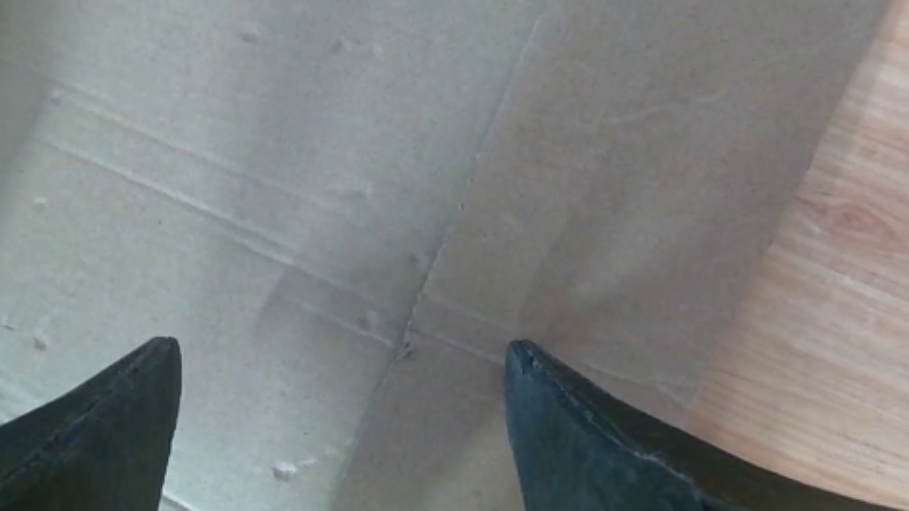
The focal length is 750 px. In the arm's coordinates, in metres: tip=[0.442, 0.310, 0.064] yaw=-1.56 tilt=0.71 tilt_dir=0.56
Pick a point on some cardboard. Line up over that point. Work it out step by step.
Cardboard: at (707, 27)
Going straight down, the gripper lands at: (364, 314)
Error right in the picture ≈ 0.065 m
Error up in the picture ≈ 0.063 m
Picture right, in the arm's axes = (cos(yaw), sin(yaw)) = (cos(-1.56), sin(-1.56)) = (0.011, -1.000)
Picture up, in the arm's axes = (-sin(yaw), cos(yaw)) = (1.000, 0.011)
Move = error right × picture right + error up × picture up = 0.065 × (0.011, -1.000) + 0.063 × (1.000, 0.011) = (0.064, -0.064) m
New position = tip + move = (0.442, 0.310) + (0.064, -0.064) = (0.506, 0.246) m
Distance to move = √(0.064² + (-0.064)²) = 0.091 m
Lined up before moving (within 0.02 m)? 0.091 ≥ 0.02, so no
